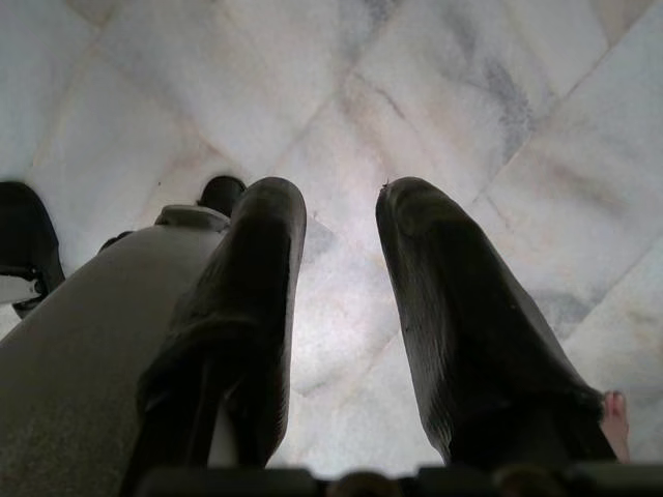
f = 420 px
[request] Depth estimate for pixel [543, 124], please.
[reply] 26.4 in
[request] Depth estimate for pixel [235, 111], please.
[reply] 23.1 in
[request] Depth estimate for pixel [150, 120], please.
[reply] 22.5 in
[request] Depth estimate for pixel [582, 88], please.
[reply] 26.4 in
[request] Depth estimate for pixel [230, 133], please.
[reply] 23.3 in
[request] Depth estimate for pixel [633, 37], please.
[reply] 26.4 in
